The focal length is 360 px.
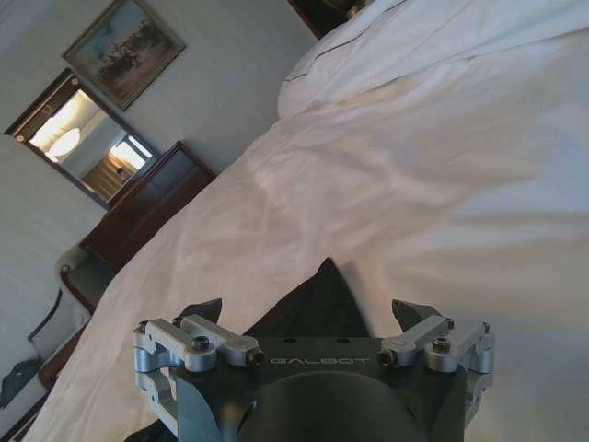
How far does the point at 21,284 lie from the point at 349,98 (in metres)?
3.55

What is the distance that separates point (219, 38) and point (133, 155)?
1.26 m

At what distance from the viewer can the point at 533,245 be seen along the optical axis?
8.17 inches

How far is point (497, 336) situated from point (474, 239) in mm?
72

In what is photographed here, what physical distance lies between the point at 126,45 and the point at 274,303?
328.6 cm

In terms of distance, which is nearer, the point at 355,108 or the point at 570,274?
the point at 570,274

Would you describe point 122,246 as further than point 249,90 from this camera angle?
No

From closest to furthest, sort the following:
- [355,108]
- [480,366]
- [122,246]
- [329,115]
[480,366]
[355,108]
[329,115]
[122,246]

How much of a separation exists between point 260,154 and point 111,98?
2.59 m

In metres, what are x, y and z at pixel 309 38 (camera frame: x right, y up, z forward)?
(0.174, 1.693, 3.264)

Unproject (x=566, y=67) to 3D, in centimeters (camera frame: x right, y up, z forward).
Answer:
(23.6, 13.4, 30.7)

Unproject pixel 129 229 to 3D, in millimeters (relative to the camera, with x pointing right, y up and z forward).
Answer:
(-1283, -45, 2862)

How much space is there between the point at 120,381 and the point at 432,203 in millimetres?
479

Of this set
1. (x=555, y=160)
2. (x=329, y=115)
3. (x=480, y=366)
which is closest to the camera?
(x=480, y=366)

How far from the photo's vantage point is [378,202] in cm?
37.0

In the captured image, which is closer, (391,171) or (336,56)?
(391,171)

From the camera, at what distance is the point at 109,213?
2.80 meters

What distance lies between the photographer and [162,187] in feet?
9.35

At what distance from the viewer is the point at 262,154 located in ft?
3.24

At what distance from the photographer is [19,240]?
3.09 m

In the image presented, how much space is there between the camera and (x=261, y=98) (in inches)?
129.63

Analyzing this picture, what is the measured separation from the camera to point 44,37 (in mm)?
2820

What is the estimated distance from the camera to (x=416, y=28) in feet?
1.67
